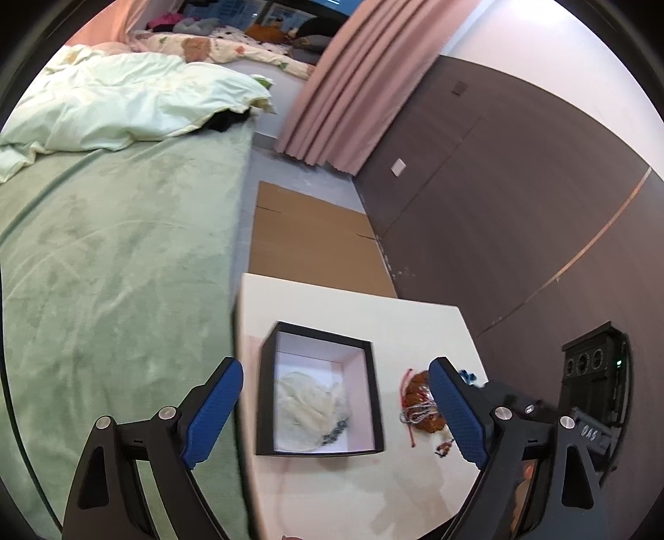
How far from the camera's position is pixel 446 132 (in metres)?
1.013

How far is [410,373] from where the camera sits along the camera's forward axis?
34.4 cm

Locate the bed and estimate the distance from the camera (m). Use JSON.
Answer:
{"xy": [116, 269], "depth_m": 0.214}

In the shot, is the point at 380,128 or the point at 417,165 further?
the point at 380,128

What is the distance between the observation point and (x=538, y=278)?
0.615 metres

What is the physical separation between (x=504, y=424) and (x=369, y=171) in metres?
1.749

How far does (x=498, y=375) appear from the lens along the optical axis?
681 mm

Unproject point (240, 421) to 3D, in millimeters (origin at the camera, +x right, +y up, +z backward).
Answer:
(-93, -131, -217)

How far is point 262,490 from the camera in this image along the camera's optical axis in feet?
0.556

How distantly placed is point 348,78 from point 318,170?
0.690 meters

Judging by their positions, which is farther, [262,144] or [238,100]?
[262,144]

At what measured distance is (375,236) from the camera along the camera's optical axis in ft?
4.713

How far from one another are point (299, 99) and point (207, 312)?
4.813 ft

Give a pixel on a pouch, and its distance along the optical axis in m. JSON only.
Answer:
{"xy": [307, 409], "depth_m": 0.230}

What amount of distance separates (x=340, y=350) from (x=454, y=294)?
79.6 centimetres

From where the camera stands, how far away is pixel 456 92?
36.96 inches

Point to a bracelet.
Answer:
(336, 432)

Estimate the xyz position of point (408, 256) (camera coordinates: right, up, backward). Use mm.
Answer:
(356, 155, -1179)

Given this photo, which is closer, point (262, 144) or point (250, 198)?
point (250, 198)

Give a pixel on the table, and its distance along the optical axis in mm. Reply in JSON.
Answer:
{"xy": [357, 303], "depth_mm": 376}

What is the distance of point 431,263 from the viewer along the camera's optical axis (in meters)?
1.044

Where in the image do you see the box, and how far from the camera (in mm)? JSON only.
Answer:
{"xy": [376, 399], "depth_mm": 229}
